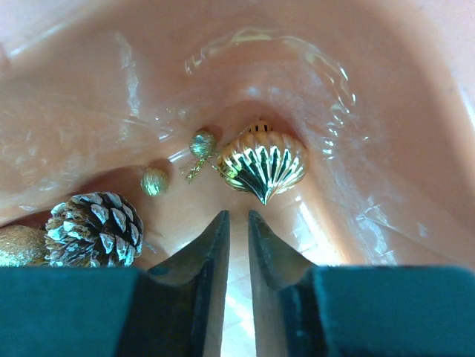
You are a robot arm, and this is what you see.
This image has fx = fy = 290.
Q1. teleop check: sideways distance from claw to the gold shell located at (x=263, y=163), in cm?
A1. 1.2 centimeters to the right

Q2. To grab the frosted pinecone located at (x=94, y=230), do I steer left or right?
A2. left

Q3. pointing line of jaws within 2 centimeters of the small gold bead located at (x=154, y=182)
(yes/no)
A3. no

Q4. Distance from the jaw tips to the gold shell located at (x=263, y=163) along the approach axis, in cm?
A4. 0.6 centimeters

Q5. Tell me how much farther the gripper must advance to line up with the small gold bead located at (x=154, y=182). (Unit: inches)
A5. 0.4 inches

